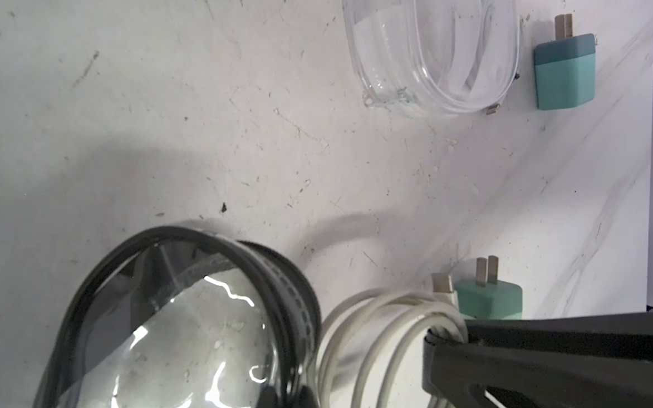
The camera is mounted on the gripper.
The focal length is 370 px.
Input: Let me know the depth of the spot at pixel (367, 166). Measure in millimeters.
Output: 187
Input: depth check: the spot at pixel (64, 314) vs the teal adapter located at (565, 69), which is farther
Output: teal adapter located at (565, 69)
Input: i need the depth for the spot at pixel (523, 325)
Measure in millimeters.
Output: 153
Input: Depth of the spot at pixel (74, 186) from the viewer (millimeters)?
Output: 107
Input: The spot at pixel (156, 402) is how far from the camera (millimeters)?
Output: 127
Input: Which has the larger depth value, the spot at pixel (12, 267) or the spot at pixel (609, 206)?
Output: spot at pixel (609, 206)
